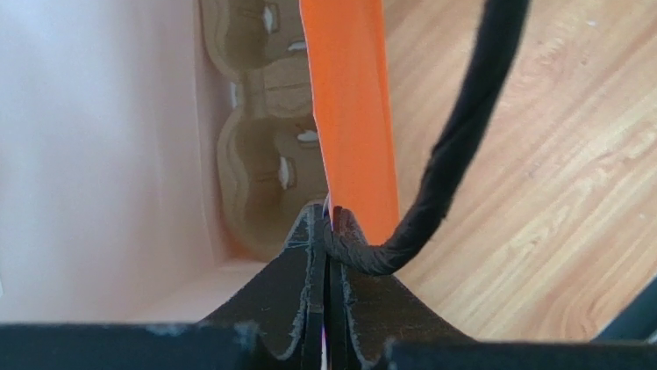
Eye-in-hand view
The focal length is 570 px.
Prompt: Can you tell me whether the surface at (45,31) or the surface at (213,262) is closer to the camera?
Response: The surface at (45,31)

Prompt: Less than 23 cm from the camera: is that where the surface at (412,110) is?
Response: No

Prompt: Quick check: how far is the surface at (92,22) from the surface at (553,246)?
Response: About 33.9 cm

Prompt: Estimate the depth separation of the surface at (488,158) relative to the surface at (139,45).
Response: About 5.7 cm

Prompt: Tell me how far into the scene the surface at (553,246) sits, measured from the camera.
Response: About 41.1 cm

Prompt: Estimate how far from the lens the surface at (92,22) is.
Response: About 31.7 cm

